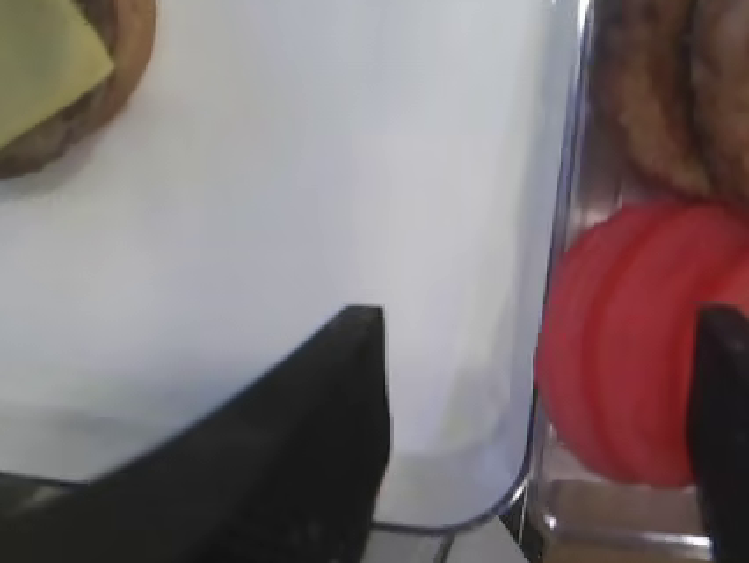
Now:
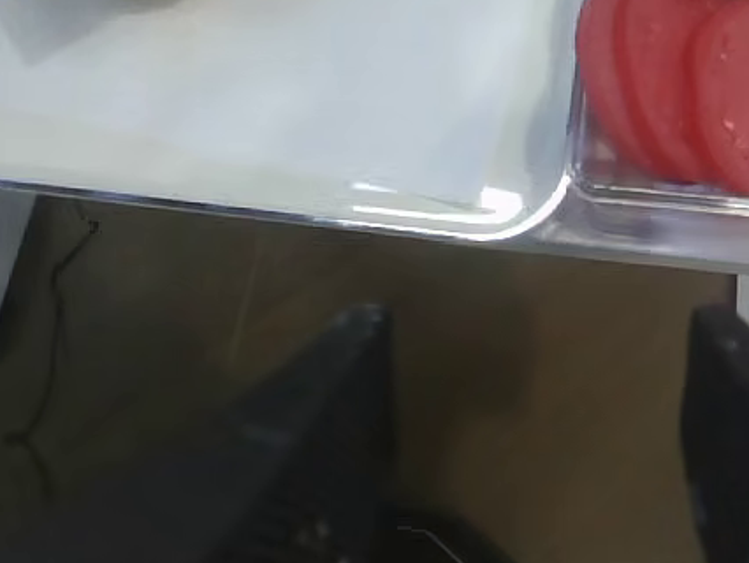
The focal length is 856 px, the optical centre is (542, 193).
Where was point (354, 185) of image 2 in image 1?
hidden
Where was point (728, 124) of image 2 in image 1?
hidden
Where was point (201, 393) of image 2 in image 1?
hidden
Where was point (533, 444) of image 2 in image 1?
hidden
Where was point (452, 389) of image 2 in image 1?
hidden
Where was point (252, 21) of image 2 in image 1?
[156, 210]
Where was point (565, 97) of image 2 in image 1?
[535, 307]
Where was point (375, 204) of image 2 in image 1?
hidden
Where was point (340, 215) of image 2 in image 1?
hidden
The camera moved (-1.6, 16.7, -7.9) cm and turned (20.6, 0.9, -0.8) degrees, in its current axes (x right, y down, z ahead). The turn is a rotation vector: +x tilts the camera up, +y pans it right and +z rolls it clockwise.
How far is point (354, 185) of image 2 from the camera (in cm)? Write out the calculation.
Same point in image 1: hidden, so can't triangulate
Depth by eye ≈ 31.2 cm
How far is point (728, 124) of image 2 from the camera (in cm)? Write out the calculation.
Same point in image 1: hidden, so can't triangulate
Depth by eye ≈ 27.6 cm
